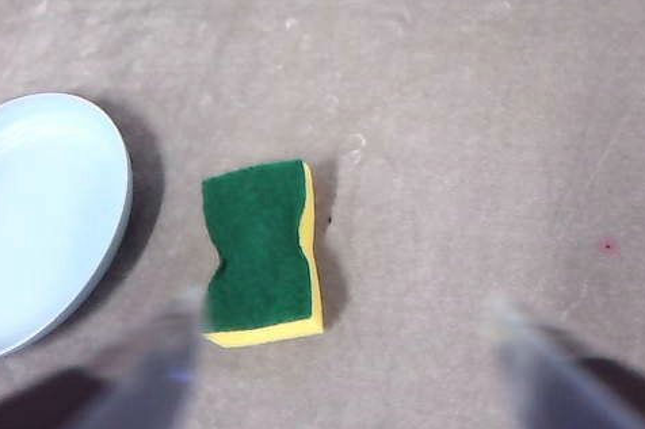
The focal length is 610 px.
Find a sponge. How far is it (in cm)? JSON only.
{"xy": [259, 207], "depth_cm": 35.6}
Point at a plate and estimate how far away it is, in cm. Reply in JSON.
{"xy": [18, 207], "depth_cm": 45.0}
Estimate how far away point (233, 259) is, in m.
0.35
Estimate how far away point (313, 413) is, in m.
0.33
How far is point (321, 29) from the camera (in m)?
0.45
